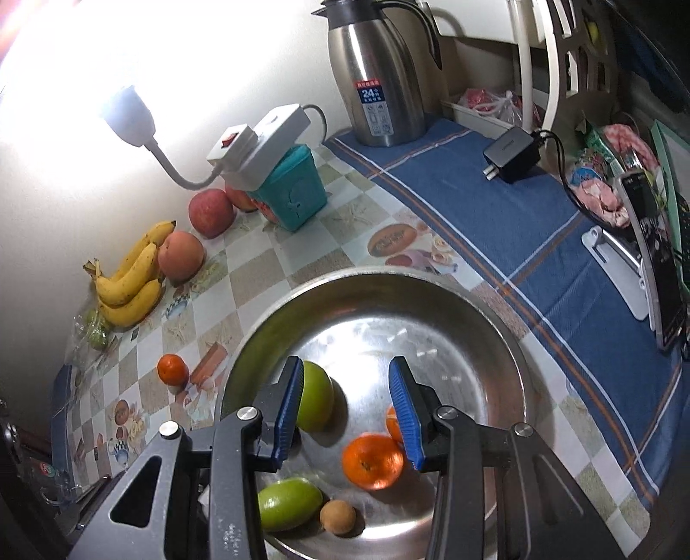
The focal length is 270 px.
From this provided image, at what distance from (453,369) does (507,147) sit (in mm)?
262

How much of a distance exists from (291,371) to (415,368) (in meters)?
0.119

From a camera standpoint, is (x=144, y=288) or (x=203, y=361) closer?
(x=203, y=361)

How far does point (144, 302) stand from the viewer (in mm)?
327

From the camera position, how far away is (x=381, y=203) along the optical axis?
296 millimetres

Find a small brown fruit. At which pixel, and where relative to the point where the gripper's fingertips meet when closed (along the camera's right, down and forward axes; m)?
(337,517), offset (-0.005, 0.112, 0.002)

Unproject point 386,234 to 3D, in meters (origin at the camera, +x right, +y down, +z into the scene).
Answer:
(0.044, -0.064, 0.269)

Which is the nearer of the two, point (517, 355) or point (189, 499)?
point (189, 499)

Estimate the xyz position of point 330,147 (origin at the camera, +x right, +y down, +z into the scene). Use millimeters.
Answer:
(-24, -264, 417)

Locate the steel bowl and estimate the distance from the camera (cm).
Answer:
[509, 345], 14.7 cm

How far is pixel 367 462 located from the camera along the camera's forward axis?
0.139 meters

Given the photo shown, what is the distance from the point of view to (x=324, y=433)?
7.38 inches

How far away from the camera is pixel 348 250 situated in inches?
10.78

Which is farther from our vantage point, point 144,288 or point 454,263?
point 144,288

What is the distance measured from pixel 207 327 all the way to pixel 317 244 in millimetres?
163

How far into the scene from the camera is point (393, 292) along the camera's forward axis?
211 mm

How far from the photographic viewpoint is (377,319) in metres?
0.221

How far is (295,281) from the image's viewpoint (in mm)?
273

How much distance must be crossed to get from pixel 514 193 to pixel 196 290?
42.7 cm
